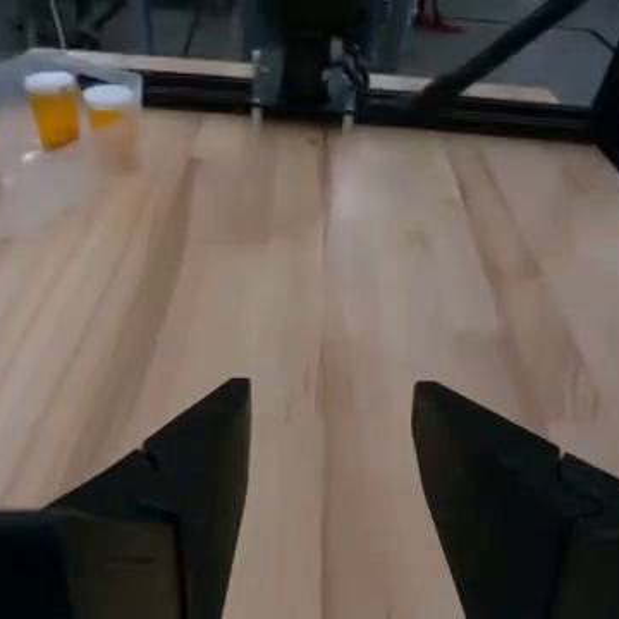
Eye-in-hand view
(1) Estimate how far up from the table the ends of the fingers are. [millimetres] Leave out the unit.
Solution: 188
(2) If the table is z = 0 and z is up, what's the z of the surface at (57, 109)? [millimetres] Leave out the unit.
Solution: 47
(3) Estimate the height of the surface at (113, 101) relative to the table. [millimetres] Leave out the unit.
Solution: 67
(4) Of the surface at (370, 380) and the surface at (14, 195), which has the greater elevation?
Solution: surface at (14, 195)
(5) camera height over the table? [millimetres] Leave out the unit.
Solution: 274
